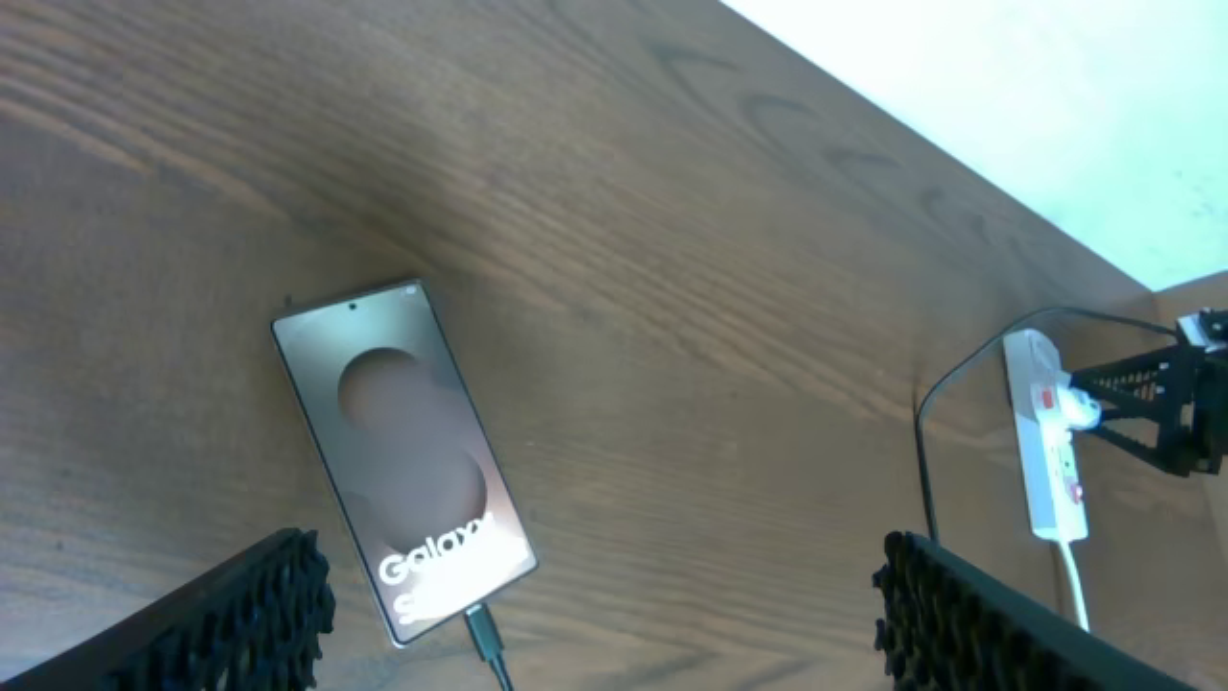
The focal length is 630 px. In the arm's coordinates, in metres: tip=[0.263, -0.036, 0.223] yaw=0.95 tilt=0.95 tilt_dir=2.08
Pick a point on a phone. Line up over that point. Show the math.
Phone: at (442, 540)
Where the gripper would land: (349, 577)
Error right in the picture: about 0.039 m
Error up in the picture: about 0.018 m
Picture right, in the arm's axes = (cos(yaw), sin(yaw)) = (cos(0.95), sin(0.95)) = (0.582, 0.813)
Picture up, in the arm's axes = (-sin(yaw), cos(yaw)) = (-0.813, 0.582)
Move = error right * picture right + error up * picture up = 0.039 * (0.582, 0.813) + 0.018 * (-0.813, 0.582) = (0.008, 0.042) m
Target = tip + move = (0.263, -0.036) + (0.008, 0.042) = (0.271, 0.006) m
Length of the move = sqrt(0.008^2 + 0.042^2) = 0.043 m
Lined up before moving (within 0.02 m)? 0.043 >= 0.02, so no
